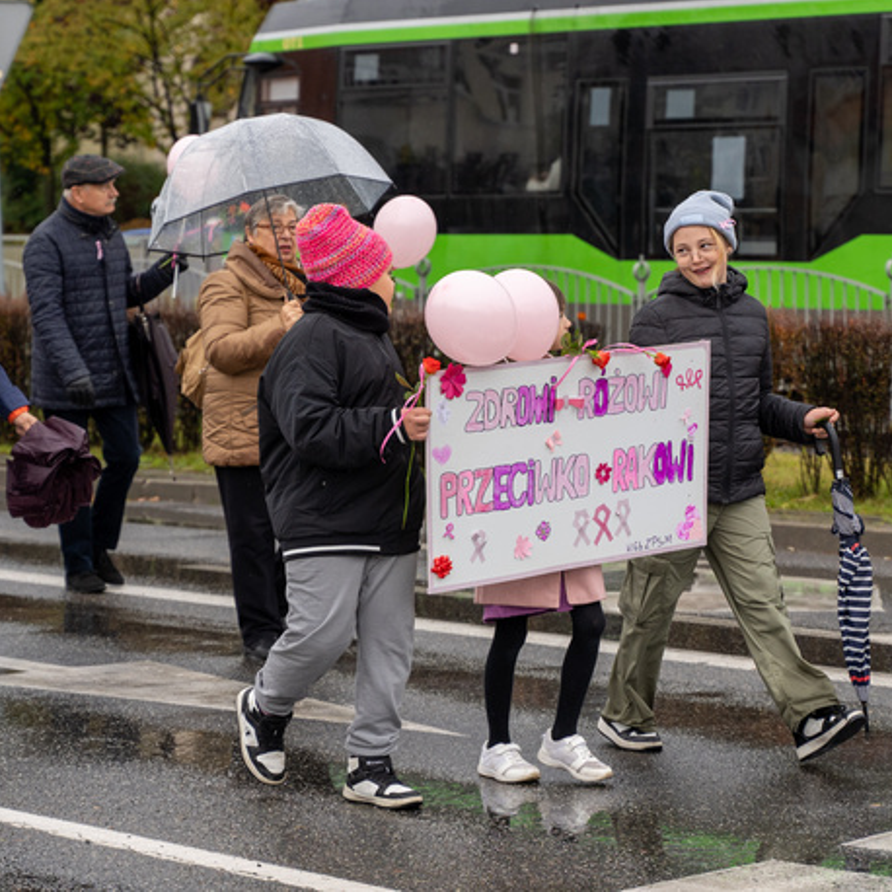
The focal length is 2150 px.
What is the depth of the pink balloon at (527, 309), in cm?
601.6
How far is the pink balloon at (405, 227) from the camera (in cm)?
777.3
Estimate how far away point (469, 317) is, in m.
5.859
